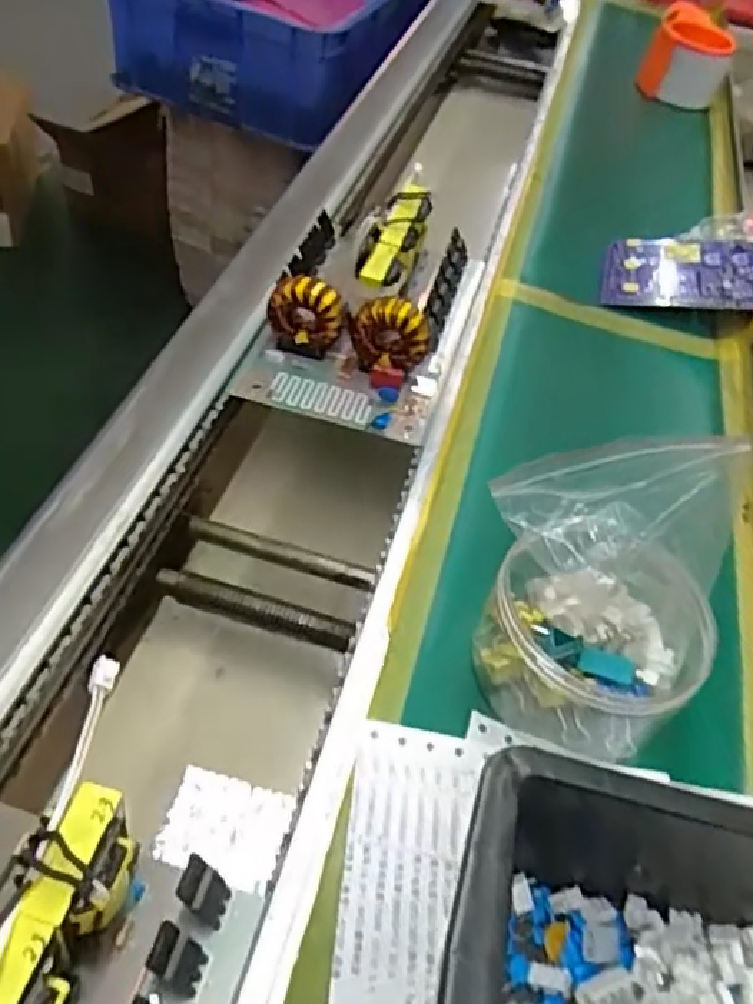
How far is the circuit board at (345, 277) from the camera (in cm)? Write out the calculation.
Edge pixels: (412, 182), (322, 422)
Actual size ≈ 18.1 cm
Size in pixels = √((412 − 322)² + (422 − 182)²) = 256 px
Focal length ≈ 840 px
Distance from the camera = focal length × actual size ÷ size in pixels = 840 × 18.1 ÷ 256 = 59.4 cm
